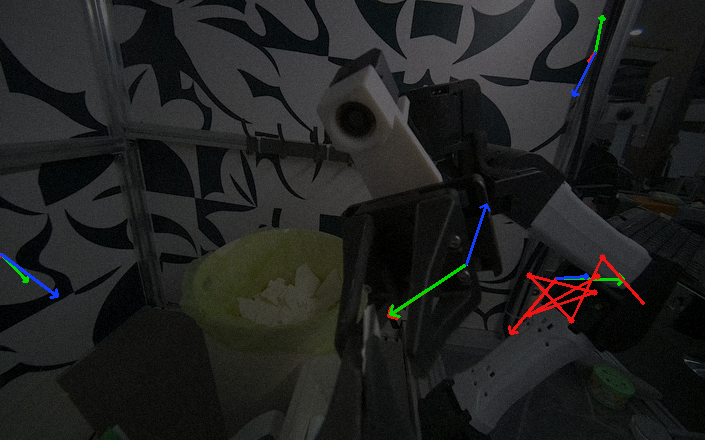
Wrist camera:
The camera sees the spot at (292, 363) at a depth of 30.5 centimetres.
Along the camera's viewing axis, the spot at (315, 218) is 64.2 centimetres out.
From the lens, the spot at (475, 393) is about 36.2 centimetres away.
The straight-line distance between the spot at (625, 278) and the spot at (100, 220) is 95.2 centimetres.
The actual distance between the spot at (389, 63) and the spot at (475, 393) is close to 57.3 centimetres.
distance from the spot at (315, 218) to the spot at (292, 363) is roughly 37.4 centimetres
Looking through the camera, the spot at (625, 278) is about 28.0 centimetres away.
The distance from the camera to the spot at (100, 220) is 57.0 centimetres.
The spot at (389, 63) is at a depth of 51.5 centimetres.
